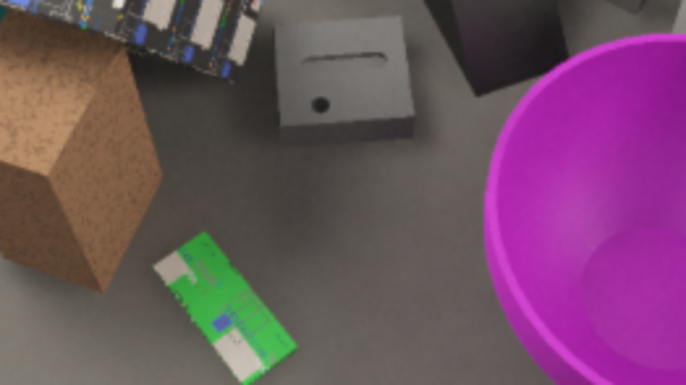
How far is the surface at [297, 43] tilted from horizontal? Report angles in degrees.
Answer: 1°.
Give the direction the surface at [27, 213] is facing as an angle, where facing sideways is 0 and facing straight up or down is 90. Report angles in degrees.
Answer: 0°.
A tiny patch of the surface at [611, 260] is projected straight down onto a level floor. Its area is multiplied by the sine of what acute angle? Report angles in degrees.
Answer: 90°.
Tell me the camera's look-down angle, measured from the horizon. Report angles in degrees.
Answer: 62°.
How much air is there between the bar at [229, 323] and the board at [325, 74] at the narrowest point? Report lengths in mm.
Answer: 54 millimetres.
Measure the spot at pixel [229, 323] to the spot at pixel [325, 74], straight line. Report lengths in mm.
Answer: 121 millimetres.
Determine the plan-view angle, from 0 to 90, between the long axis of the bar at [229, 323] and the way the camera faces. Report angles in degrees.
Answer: 38°.
